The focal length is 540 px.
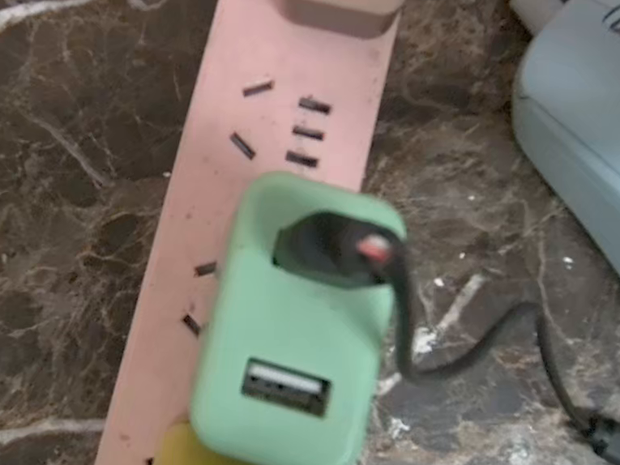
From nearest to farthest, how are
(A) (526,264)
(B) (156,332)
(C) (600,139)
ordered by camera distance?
(B) (156,332) → (C) (600,139) → (A) (526,264)

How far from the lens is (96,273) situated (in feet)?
0.483

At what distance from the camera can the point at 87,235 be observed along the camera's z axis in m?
0.148

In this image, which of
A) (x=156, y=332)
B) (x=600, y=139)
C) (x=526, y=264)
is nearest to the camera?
(x=156, y=332)

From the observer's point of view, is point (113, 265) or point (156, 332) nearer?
point (156, 332)

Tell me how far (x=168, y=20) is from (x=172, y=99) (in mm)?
23

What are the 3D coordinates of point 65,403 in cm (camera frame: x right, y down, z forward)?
(-6.9, 4.5, 14.2)

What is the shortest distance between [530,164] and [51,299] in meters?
0.141

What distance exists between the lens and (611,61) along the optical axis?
148 mm

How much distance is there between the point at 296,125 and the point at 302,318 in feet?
0.209

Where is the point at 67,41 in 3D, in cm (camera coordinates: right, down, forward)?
(-7.3, -5.4, 15.4)

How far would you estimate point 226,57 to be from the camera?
131mm

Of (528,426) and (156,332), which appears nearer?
(156,332)

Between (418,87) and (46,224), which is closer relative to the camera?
(46,224)

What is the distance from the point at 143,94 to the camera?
0.155 meters

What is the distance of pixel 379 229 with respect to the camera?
2.91 inches

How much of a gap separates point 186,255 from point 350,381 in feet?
0.192

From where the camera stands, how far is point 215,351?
0.253 ft

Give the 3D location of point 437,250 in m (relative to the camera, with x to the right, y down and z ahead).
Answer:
(0.034, 0.005, 0.163)

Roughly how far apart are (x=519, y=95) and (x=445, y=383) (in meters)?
0.074

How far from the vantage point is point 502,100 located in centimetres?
17.1

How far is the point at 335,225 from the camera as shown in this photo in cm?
7.5

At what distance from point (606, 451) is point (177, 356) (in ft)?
0.373
